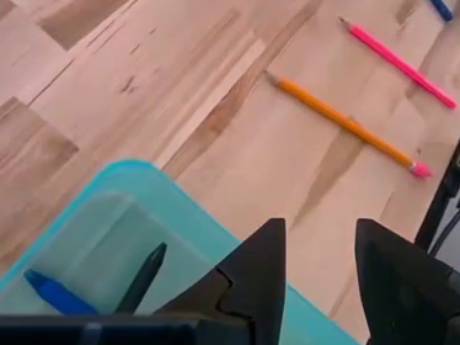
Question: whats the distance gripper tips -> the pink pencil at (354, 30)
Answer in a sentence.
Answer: Distance is 307 millimetres.

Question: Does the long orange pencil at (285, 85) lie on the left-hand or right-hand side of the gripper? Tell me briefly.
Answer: Confirmed: left.

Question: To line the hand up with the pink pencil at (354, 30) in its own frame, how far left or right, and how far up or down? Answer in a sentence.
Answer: To line the gripper up with the pink pencil at (354, 30) in its own frame, it should move 49 millimetres right and 51 millimetres up.

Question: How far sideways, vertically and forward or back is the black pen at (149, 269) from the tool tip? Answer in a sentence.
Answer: The move is 100 millimetres left, 89 millimetres down and 117 millimetres forward.

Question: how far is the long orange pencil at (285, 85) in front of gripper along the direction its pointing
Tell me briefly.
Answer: 229 millimetres or so.

